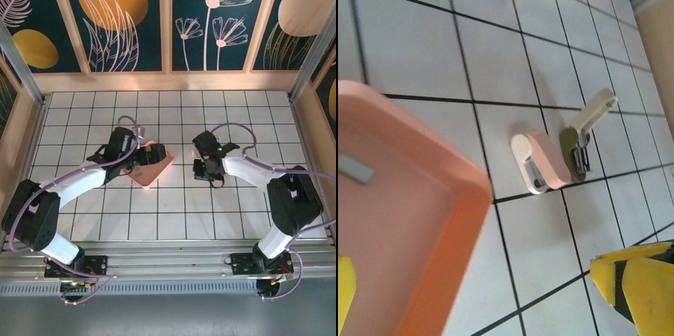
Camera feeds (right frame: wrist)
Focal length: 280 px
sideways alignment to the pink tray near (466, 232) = Left by 1.6 cm.
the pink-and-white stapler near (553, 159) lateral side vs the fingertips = Right.
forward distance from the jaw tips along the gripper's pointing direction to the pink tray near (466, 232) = 9.2 cm.
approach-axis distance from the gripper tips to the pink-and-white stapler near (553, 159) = 17.4 cm.
